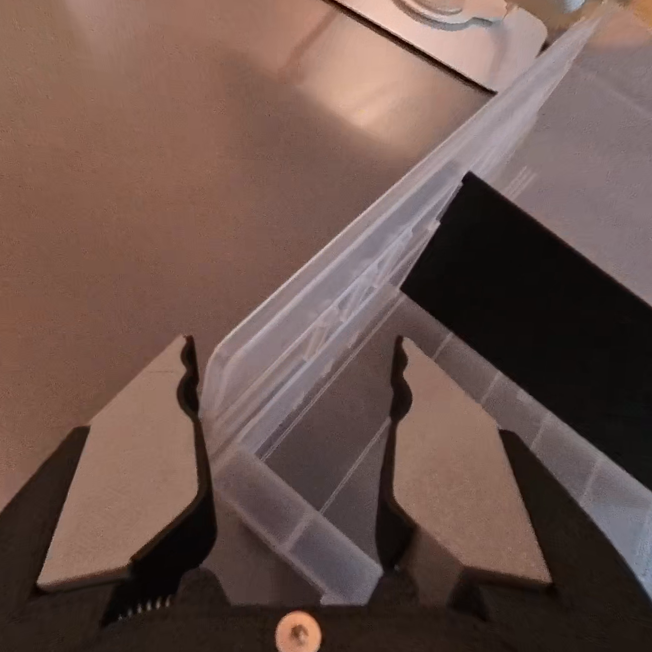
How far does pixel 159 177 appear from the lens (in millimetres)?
232

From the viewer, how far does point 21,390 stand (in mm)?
153

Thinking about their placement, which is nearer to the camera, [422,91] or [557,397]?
[557,397]

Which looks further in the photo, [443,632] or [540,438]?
[540,438]

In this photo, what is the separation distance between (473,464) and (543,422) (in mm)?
162

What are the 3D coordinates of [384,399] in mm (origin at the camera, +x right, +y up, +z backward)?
(29, -41, -198)

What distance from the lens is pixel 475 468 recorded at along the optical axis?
7.9 cm

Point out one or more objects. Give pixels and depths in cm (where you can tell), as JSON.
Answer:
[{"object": "clear plastic bin", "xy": [334, 312]}, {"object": "black divider panel", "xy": [556, 337], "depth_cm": 18.9}]

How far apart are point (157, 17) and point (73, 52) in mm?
74

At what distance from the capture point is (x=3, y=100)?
9.03 inches

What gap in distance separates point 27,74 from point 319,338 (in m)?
0.259

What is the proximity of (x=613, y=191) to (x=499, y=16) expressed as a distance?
0.278m

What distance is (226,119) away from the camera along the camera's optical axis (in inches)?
10.71

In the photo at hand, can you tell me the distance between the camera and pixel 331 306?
133 mm

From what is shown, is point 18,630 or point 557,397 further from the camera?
point 557,397

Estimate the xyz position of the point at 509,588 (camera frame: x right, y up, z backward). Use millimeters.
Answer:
(28, -42, -57)

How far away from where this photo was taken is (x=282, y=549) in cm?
14.8

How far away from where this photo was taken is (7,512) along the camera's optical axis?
2.39 inches
